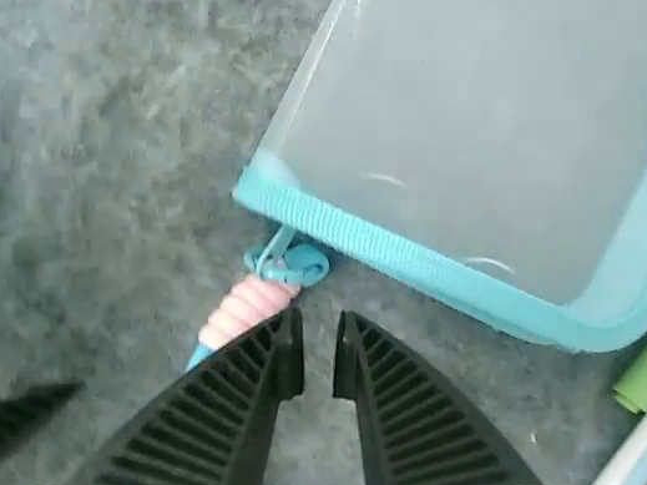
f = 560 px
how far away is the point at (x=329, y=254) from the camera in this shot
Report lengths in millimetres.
Looks like 188 mm.
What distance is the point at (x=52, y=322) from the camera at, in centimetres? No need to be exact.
Close to 19 cm.
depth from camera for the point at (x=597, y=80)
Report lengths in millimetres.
184 mm, roughly.
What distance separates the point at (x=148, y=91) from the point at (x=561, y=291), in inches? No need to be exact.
Around 6 in.
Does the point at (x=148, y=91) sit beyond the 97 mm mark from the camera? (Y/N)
Y
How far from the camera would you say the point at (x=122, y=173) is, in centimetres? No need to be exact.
Estimated at 19 cm.
